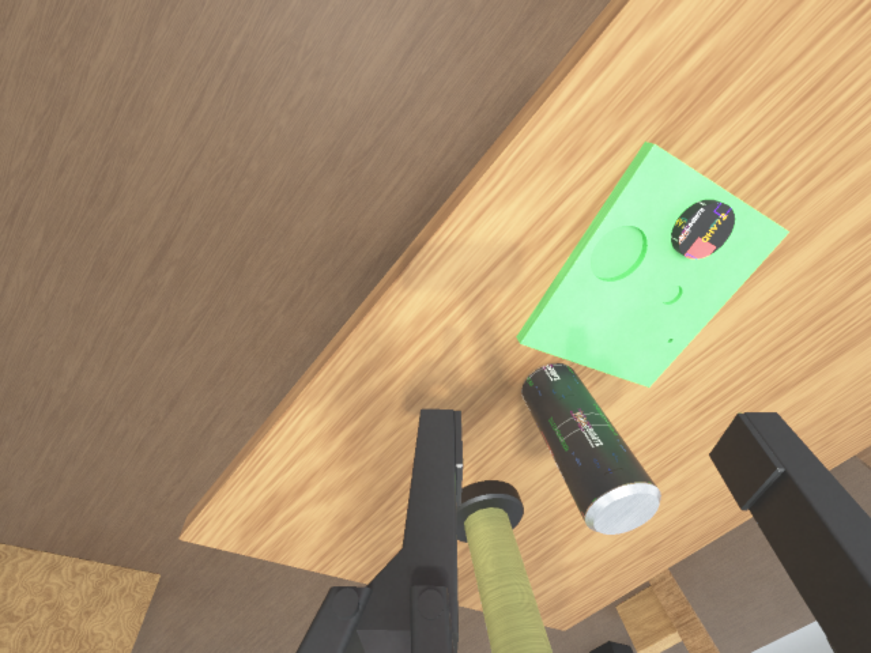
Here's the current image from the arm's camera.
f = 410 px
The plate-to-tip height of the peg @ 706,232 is 9 millimetres.
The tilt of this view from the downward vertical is 34°.
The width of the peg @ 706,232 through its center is 42 millimetres.
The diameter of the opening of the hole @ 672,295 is 18 millimetres.
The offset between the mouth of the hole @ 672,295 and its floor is 4 millimetres.
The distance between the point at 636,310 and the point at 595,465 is 137 millimetres.
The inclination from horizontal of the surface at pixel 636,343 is 0°.
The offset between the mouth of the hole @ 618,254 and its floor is 6 millimetres.
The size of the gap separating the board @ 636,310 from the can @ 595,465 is 8 millimetres.
